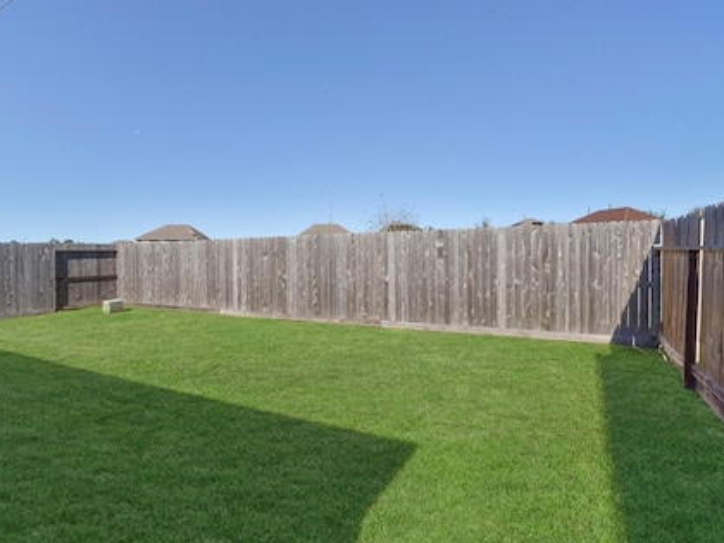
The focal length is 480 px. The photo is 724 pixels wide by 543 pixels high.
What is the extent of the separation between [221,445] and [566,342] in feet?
19.1

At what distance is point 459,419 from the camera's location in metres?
3.86

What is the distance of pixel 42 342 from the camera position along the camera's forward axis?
7303 mm

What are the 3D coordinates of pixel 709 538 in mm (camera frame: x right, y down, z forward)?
(1490, 1157, 2277)

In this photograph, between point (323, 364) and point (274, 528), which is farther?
point (323, 364)

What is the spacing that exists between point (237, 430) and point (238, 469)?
705 millimetres

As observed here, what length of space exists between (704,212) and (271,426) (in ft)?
14.7

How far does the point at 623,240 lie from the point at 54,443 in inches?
285

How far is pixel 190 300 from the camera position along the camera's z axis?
38.1 ft

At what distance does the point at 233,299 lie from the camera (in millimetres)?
10946

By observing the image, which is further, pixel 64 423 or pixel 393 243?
pixel 393 243

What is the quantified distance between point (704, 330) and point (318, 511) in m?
4.15

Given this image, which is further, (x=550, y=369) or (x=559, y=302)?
(x=559, y=302)

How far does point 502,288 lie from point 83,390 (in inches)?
242

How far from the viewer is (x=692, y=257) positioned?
5146 mm

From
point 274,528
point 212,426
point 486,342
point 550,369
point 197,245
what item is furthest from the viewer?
point 197,245

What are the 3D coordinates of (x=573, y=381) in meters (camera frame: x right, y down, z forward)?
(2.10, 1.11, 5.12)

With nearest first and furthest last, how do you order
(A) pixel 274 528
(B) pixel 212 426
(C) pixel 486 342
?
(A) pixel 274 528, (B) pixel 212 426, (C) pixel 486 342

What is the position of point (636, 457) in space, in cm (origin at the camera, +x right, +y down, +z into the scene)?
(168, 115, 318)

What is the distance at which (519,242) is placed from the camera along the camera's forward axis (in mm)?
7886

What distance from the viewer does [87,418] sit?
12.3 ft

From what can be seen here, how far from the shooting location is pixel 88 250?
1227 cm

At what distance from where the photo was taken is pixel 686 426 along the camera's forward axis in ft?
12.6
